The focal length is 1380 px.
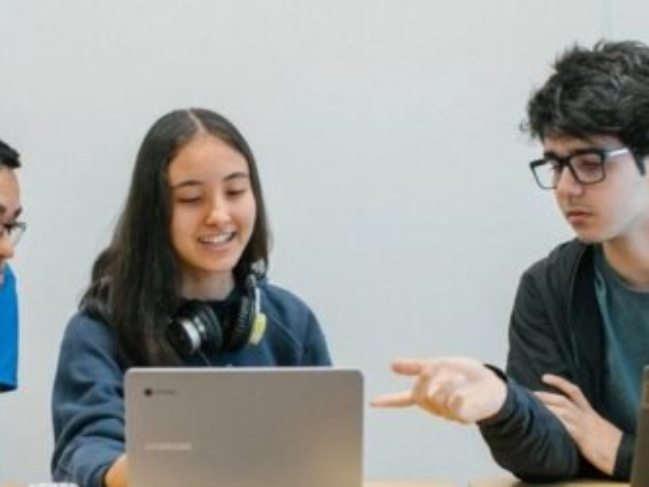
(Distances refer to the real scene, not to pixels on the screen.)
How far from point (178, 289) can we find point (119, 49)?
1251 mm

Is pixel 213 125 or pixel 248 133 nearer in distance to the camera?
pixel 213 125

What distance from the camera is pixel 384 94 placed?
3.46 m

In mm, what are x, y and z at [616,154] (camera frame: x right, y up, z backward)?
(481, 146, -2326)

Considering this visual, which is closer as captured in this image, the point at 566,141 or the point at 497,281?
the point at 566,141

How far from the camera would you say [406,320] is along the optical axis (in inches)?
138

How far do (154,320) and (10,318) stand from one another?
38 centimetres

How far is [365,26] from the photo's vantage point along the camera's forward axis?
346 cm

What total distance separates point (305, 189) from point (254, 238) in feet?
3.45

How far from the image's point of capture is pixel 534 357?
243cm

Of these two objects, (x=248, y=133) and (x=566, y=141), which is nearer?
(x=566, y=141)

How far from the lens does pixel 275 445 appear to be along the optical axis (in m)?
1.85

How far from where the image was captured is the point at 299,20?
3447 mm

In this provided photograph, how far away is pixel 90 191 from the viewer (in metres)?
3.43

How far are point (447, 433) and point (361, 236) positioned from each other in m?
0.55

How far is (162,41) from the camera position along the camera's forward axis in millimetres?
3425

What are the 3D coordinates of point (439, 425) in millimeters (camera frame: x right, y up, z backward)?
(289, -462, -3533)

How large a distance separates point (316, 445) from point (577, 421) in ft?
1.93

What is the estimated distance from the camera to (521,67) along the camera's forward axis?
3.49 m

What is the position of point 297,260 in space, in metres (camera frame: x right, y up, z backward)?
(-0.07, -0.04, -3.46)

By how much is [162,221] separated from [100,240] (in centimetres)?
117
